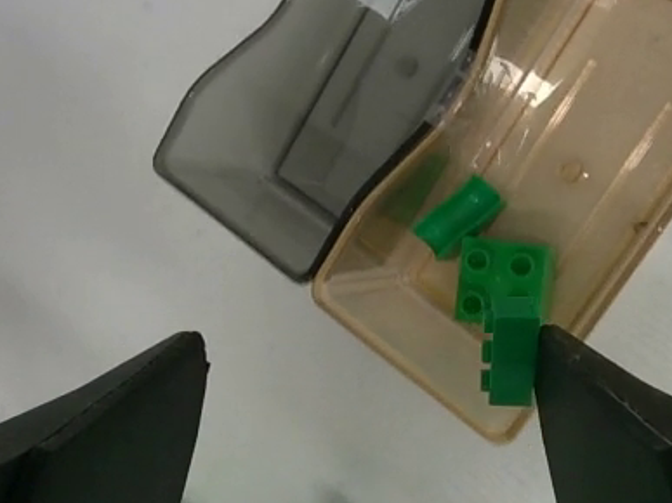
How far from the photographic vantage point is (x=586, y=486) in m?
0.107

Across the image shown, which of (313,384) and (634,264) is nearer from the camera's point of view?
(634,264)

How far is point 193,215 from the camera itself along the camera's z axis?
32.9 centimetres

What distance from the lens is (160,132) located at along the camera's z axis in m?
0.338

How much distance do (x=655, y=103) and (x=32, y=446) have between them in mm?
222

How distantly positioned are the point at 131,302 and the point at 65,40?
0.142 meters

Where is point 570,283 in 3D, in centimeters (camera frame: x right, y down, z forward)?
(8.7, 1.2, 24.7)

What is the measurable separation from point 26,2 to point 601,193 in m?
0.316

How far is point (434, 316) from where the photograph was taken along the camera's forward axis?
0.874 feet

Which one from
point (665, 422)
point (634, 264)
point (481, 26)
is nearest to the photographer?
point (665, 422)

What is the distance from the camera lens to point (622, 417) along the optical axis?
9.0 cm

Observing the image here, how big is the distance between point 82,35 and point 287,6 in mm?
153

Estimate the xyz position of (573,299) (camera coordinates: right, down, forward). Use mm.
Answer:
(88, 18, 247)

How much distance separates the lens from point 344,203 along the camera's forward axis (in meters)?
0.291

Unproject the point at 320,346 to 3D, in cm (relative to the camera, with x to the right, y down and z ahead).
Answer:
(-0.6, 4.1, 29.8)

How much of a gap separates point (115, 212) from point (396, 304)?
0.550 ft

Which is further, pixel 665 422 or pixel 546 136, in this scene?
pixel 546 136

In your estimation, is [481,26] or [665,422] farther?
[481,26]

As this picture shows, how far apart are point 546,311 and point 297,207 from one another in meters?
0.114

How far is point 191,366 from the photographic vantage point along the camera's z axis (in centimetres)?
14.2

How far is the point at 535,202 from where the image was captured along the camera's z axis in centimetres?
25.3

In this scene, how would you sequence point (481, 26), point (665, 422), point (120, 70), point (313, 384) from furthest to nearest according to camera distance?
point (120, 70), point (313, 384), point (481, 26), point (665, 422)

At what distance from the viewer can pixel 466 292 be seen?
24.4 centimetres
